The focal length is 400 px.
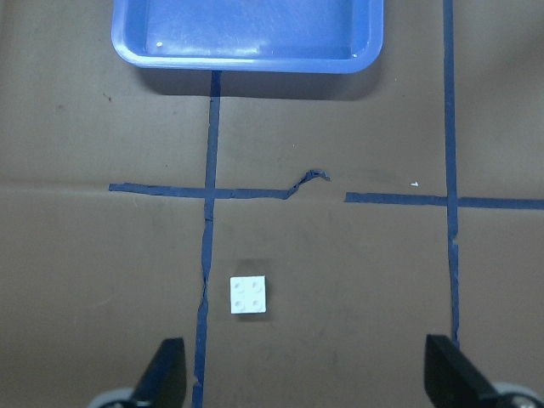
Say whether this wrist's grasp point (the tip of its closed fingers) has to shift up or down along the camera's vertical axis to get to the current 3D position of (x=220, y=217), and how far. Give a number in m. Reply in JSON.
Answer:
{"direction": "up", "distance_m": 0.045}

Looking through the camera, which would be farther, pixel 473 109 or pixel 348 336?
pixel 473 109

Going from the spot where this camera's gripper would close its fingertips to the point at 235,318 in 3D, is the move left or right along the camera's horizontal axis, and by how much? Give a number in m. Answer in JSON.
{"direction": "left", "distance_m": 0.049}

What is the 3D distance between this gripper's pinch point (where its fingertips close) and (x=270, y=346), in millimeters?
225

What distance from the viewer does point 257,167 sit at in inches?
15.56

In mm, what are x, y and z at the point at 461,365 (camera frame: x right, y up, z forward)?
(58, -50, 122)

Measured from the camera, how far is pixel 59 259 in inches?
15.27

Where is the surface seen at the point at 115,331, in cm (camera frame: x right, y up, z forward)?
(-15.1, -12.1, 37.7)

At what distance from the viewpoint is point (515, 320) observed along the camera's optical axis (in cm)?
36.9

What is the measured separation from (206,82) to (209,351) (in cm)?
26.8

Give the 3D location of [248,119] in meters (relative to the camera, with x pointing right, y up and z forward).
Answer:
(-0.026, 0.086, 0.402)

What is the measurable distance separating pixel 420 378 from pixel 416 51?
32.2 centimetres

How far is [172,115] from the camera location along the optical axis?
1.327 feet

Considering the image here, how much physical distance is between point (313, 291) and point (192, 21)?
30.5cm

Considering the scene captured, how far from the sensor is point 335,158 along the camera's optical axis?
0.394 m

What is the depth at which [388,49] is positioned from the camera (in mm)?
408

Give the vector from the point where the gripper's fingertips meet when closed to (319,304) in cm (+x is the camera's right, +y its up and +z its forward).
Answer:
(3.1, -3.8, 21.6)

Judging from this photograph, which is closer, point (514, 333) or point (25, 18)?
point (514, 333)

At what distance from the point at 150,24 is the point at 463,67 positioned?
330 millimetres

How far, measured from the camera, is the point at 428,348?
14.1cm

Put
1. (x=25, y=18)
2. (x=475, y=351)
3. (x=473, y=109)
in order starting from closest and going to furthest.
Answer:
1. (x=475, y=351)
2. (x=473, y=109)
3. (x=25, y=18)

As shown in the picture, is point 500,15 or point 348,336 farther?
point 500,15

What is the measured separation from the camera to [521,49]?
1.329 ft

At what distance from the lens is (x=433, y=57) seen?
406 millimetres

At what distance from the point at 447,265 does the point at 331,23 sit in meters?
0.272

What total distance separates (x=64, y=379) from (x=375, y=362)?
293mm

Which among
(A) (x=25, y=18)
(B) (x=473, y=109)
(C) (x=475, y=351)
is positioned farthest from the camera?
(A) (x=25, y=18)
